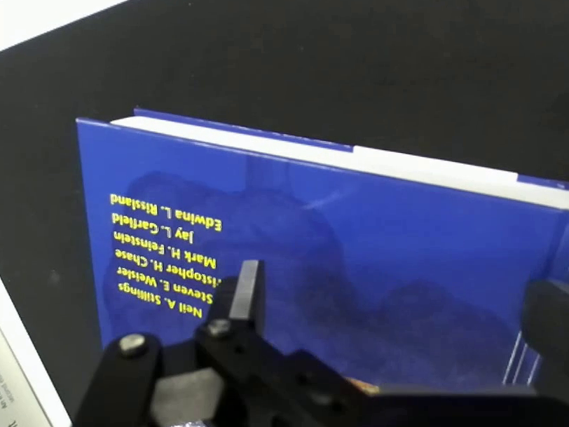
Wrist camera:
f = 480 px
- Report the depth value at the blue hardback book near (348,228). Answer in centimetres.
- 16 centimetres
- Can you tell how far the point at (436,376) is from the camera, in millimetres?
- 169 millimetres
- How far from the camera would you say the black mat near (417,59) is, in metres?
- 0.17 metres
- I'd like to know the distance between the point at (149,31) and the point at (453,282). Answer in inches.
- 6 inches
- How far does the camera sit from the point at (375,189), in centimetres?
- 15 centimetres
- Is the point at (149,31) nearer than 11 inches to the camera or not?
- yes
